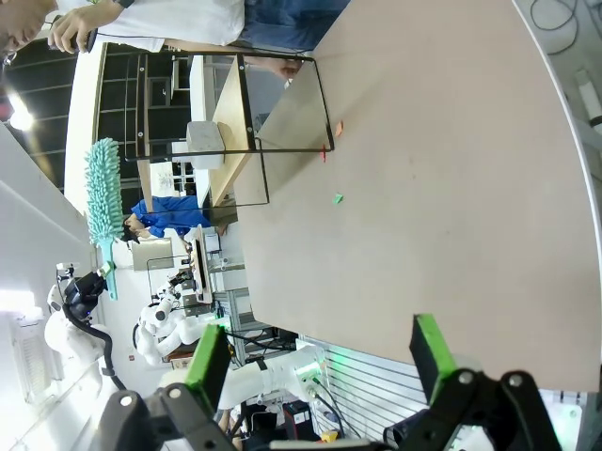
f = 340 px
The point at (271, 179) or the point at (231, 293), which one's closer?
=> point at (271, 179)
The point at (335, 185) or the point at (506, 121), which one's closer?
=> point at (506, 121)
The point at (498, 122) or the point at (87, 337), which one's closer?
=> point at (498, 122)
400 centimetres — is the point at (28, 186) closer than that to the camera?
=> Yes
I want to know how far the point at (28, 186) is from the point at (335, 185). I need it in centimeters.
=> 352
